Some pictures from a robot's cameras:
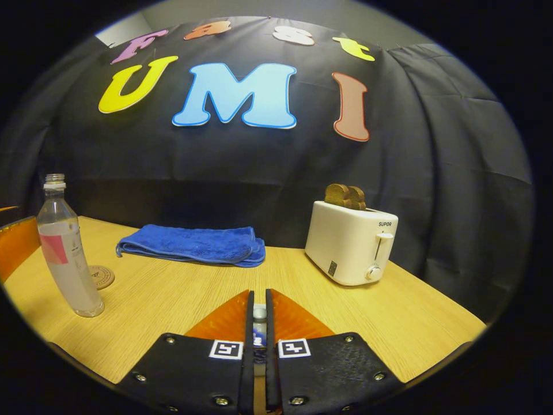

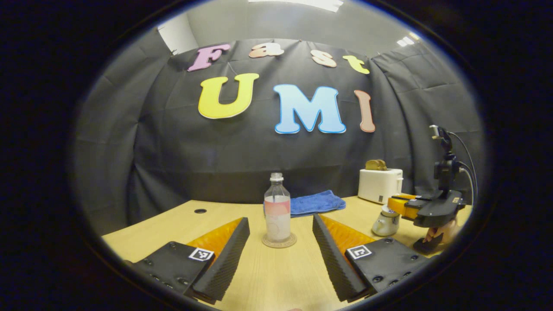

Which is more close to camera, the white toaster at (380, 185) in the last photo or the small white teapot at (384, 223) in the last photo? The small white teapot
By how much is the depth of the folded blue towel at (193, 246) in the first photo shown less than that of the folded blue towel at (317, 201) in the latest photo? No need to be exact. 20 centimetres
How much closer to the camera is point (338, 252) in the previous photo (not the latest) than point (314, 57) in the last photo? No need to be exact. 39 centimetres
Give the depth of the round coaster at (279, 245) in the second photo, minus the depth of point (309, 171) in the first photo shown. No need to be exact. -20 centimetres
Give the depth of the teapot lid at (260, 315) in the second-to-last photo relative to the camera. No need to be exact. Approx. 10 centimetres
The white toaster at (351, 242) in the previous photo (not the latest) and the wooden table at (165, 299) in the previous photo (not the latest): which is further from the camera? The white toaster
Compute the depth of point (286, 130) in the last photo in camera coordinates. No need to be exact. Approx. 67 centimetres
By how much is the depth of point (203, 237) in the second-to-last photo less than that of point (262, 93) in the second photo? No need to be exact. 24 centimetres
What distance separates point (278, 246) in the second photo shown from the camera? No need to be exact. Approx. 30 centimetres
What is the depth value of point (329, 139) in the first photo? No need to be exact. Approx. 51 centimetres
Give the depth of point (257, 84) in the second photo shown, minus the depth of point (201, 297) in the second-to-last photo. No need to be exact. 44 centimetres
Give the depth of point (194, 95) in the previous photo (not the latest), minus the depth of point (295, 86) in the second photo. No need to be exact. -27 centimetres
